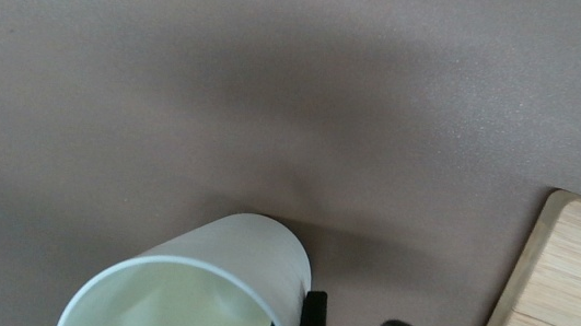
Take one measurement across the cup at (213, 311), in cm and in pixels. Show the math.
True size ≈ 6.9 cm
Edge pixels: (65, 310), (300, 312)
Apparent size = √((300 - 65)² + (312 - 310)²) = 235 px
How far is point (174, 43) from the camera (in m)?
0.182
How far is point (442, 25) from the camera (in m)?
0.169
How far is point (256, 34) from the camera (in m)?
0.178
